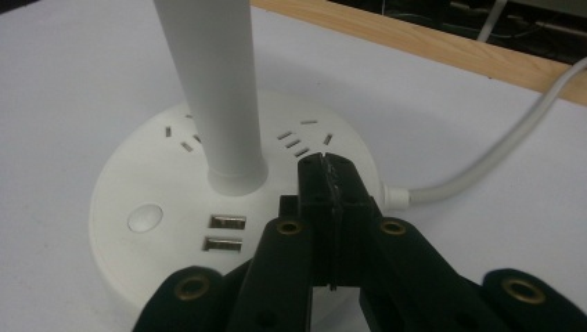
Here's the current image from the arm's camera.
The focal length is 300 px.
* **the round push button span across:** 1.2 centimetres.
